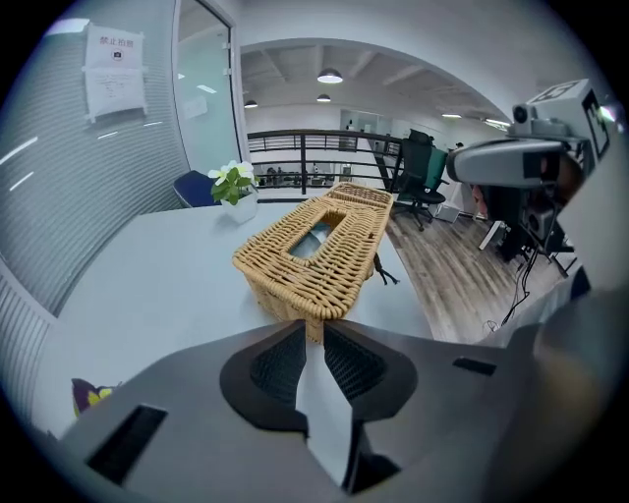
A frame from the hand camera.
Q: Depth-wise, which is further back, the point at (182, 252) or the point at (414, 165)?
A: The point at (414, 165)
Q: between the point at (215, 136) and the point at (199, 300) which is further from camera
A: The point at (215, 136)
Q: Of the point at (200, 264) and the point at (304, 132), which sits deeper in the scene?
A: The point at (304, 132)
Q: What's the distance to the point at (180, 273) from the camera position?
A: 235 millimeters
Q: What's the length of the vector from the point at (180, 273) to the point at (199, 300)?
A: 93 millimeters
